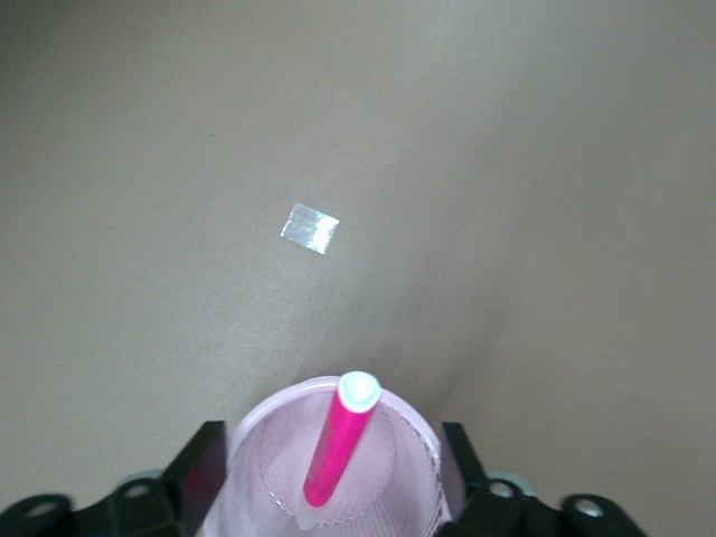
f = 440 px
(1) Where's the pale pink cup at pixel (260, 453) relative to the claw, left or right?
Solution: left
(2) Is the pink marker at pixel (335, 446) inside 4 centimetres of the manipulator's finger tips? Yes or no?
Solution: yes
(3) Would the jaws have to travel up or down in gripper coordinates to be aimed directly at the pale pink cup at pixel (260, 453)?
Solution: down
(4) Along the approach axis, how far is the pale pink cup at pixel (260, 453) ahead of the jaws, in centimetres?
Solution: 4.2 centimetres
